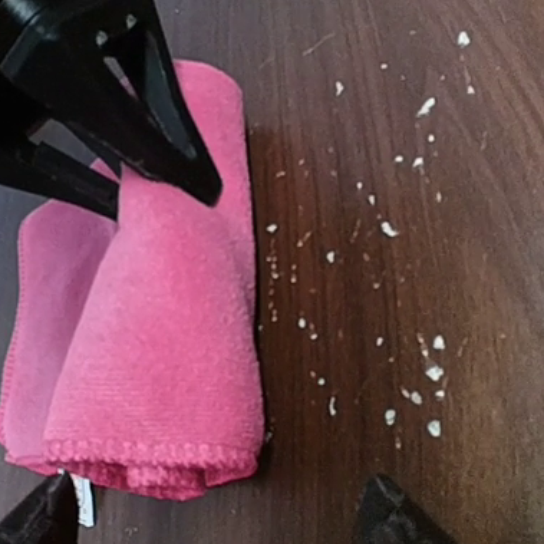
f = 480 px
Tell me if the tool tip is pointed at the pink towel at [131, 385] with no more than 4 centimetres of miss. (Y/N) Y
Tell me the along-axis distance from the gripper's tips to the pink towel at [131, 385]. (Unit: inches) Approx. 1.1 inches
